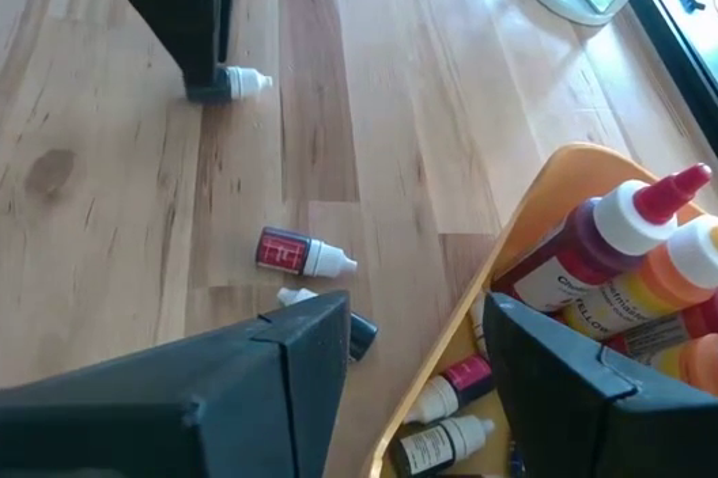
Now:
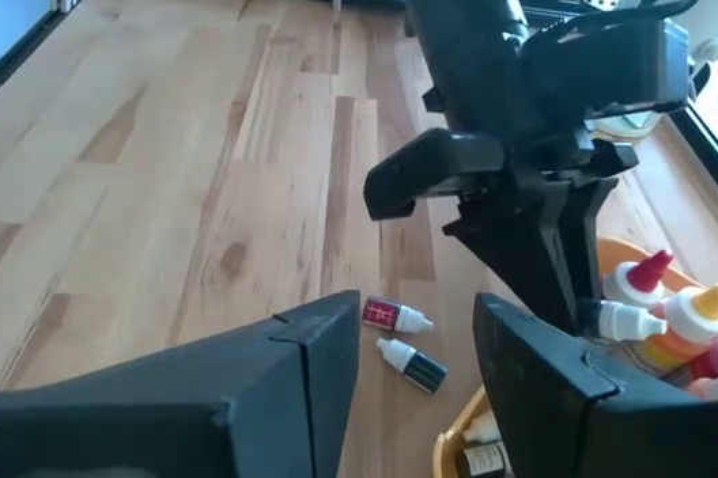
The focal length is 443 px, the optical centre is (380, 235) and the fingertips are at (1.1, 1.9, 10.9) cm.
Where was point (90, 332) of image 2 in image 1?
out of view
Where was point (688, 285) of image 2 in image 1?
[698, 213]
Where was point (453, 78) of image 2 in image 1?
out of view
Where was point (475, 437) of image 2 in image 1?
[415, 417]
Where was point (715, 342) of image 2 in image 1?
out of view
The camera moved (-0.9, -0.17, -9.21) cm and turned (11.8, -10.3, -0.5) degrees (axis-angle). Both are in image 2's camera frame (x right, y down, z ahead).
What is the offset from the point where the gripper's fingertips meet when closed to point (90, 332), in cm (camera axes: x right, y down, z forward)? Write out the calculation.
Match in image 1: out of view, so can't triangulate
Estimated depth: about 27.9 cm
Right of the camera: about -18.6 cm
Down from the camera: about 6.2 cm
From the fingertips = (right, down, depth) - fingertips = (-18.6, 6.2, 27.9) - (1.1, 1.9, 10.9) = (-19.7, 4.3, 17.0) cm
Between the fingers? no
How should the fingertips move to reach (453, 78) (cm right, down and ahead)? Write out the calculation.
Match in image 1: out of view, so can't triangulate
Estimated depth: about 22.6 cm
Right of the camera = (x - centre x) * depth / focal length = (453 - 380) * 22.6 / 443 = 3.7 cm
Down from the camera = (y - centre y) * depth / focal length = (78 - 235) * 22.6 / 443 = -8.0 cm
From the fingertips = (right, down, depth) - fingertips = (3.7, -8.0, 22.6) - (1.1, 1.9, 10.9) = (2.6, -9.9, 11.7) cm
Between the fingers? no
